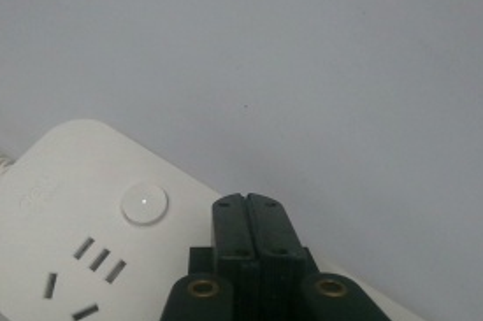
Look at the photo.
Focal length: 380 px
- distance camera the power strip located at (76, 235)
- Along the camera's viewing axis, the power strip located at (76, 235) is 0.118 meters out.
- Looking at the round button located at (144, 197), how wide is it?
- Width-wise, the round button located at (144, 197) comes in at 0.014 meters.
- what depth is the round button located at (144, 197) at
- The camera's distance to the round button located at (144, 197) comes out to 0.121 meters.
